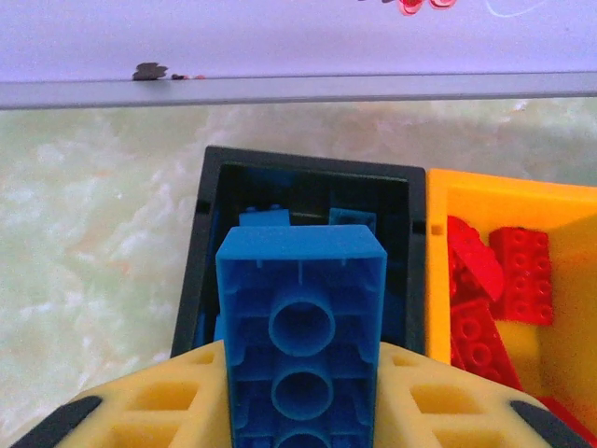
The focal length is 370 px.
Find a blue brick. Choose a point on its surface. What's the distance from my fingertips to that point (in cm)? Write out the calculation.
Where the fingertips would meet: pixel (302, 338), depth ≈ 9.5 cm
Blue brick: pixel (301, 287), depth ≈ 7.7 cm
Ahead = object depth − fingertip depth = 7.7 − 9.5 = -1.8 cm
Right of the fingertips ≈ 0.0 cm
Down from the fingertips ≈ -1.7 cm
Total distance = √(ahead² + right² + down²) = √((-1.8)² + 0.0² + (-1.7)²) = 2.5 cm
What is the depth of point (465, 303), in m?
0.234
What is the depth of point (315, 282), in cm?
7.8
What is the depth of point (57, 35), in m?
0.262
